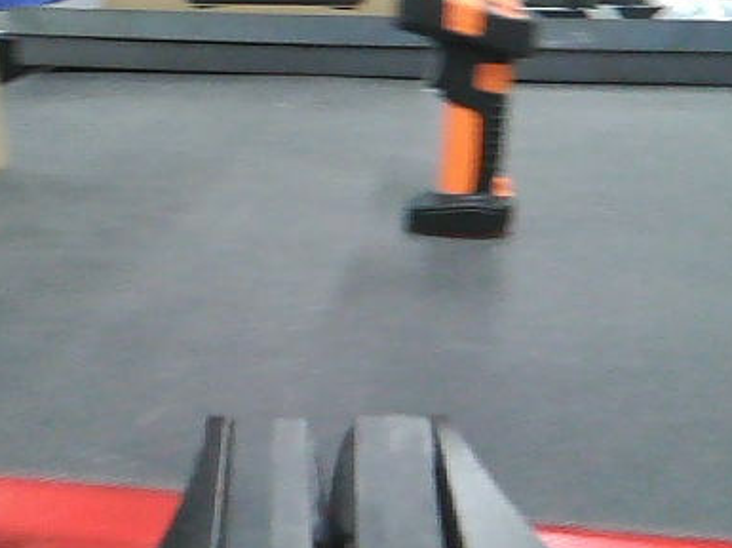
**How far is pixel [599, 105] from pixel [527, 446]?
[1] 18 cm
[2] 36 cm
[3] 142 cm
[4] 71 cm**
[4] 71 cm

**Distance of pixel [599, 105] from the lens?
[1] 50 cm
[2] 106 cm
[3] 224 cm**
[2] 106 cm

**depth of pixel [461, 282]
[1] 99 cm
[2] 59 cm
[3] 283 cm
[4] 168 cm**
[2] 59 cm

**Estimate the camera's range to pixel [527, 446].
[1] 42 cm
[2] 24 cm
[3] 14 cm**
[1] 42 cm

